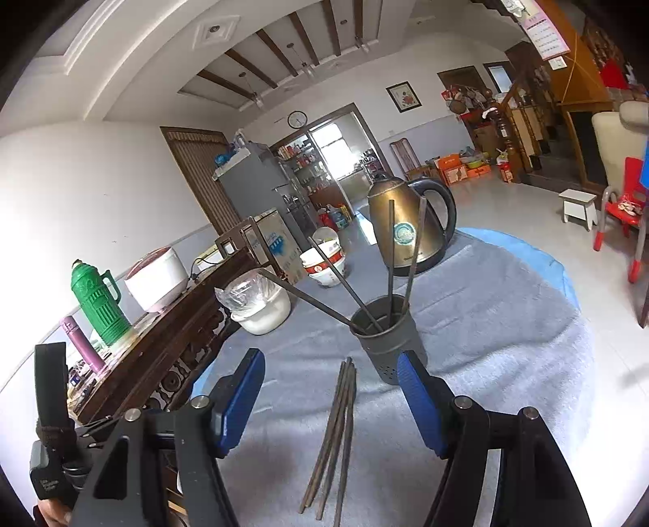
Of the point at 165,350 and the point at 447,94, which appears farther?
the point at 447,94

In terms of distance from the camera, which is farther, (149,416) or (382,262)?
(382,262)

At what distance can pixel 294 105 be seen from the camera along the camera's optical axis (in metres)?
3.75

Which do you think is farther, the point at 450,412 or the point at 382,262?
the point at 382,262

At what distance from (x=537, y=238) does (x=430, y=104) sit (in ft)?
12.39

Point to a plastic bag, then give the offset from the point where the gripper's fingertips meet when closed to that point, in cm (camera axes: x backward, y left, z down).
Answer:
[260, 304], offset (-48.4, 17.3, 1.1)

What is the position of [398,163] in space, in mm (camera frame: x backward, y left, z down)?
(-4097, -1290, -2265)

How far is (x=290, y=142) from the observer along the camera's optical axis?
4119mm

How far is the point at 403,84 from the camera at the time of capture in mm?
3340

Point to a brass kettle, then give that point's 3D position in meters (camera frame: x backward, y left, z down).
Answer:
(410, 227), at (-0.495, -0.172, -0.122)

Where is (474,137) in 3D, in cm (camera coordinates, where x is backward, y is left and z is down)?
(-356.0, -280.8, -285.5)

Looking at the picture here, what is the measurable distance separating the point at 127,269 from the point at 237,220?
5.902 feet

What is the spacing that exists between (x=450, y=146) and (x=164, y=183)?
4594mm

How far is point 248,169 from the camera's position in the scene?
8.976ft

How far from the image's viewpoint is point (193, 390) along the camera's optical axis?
55.1 centimetres

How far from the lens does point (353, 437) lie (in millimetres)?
268

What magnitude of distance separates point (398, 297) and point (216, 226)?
2.72 metres

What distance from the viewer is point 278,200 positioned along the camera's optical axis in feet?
9.51

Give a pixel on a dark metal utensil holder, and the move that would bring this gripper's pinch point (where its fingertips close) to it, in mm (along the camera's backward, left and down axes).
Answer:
[387, 339], offset (-143, -66, 24)

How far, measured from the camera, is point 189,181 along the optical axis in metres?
2.33
